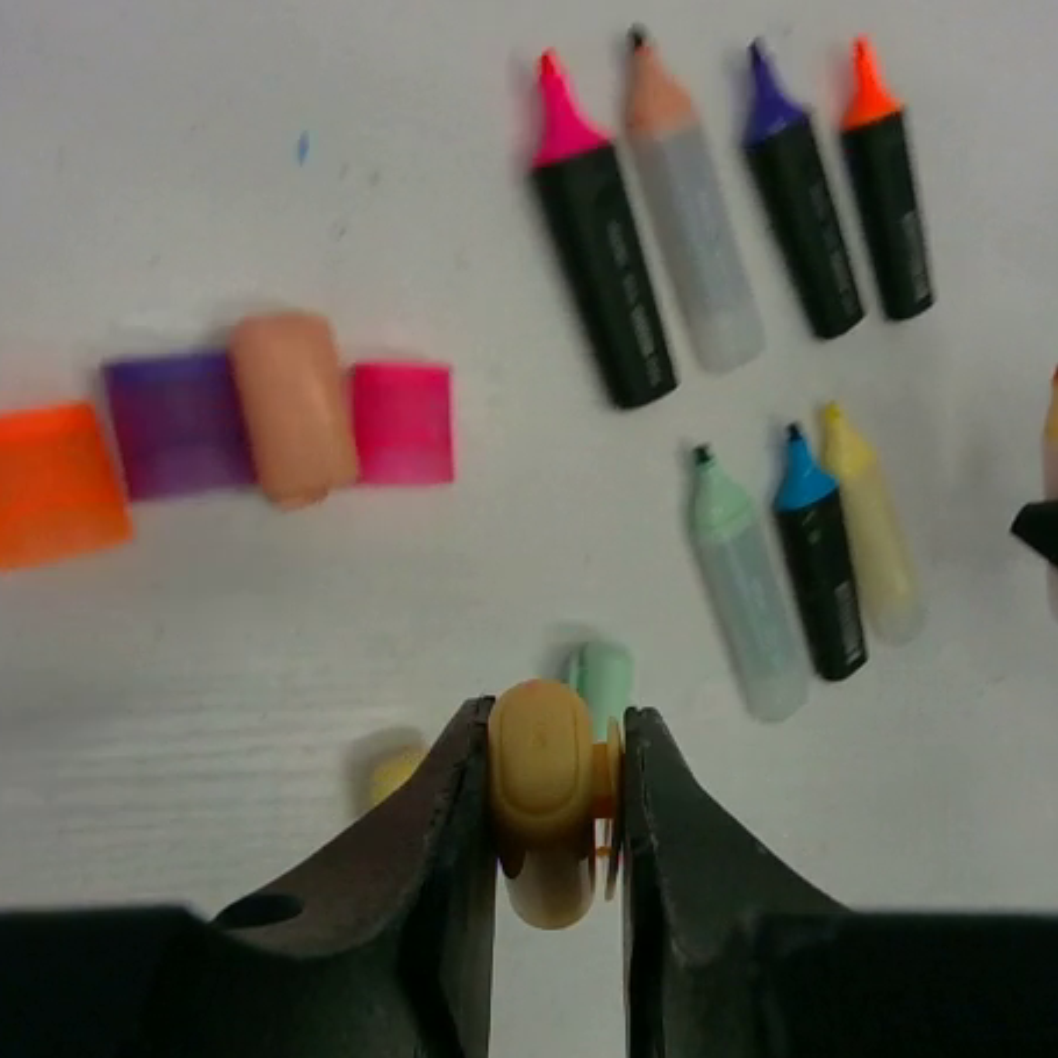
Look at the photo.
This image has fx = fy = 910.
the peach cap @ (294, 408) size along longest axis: 4 centimetres
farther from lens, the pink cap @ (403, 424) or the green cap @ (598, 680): the green cap
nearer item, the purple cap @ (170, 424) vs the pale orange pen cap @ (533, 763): the pale orange pen cap
